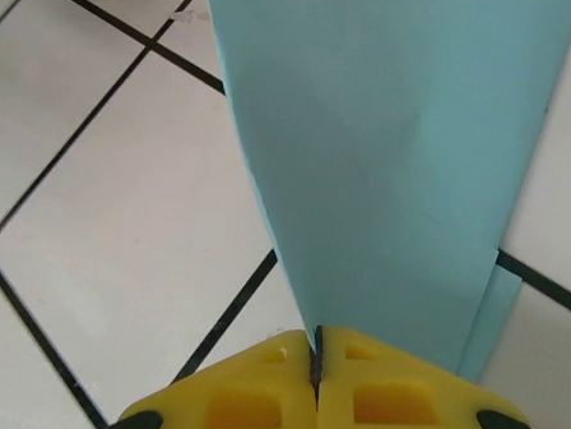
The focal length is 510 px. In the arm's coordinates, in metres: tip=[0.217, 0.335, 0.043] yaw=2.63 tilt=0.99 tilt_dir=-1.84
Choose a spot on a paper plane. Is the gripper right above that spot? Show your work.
Paper plane: at (397, 116)
Going straight down, the gripper lands at: (365, 375)
Gap right in the picture ≈ 0.016 m
Gap up in the picture ≈ 0.064 m
Picture right, in the arm's axes = (cos(yaw), sin(yaw)) = (cos(2.63), sin(2.63)) = (-0.872, 0.490)
Picture up, in the arm's axes = (-sin(yaw), cos(yaw)) = (-0.490, -0.872)
Move = gap right × picture right + gap up × picture up = 0.016 × (-0.872, 0.490) + 0.064 × (-0.490, -0.872) = (-0.045, -0.048) m
Target = tip + move = (0.217, 0.335) + (-0.045, -0.048) = (0.172, 0.287) m
Distance to move = √((-0.045)² + (-0.048)²) = 0.066 m
Lined up (within 0.02 m)? 0.066 ≥ 0.02, so no
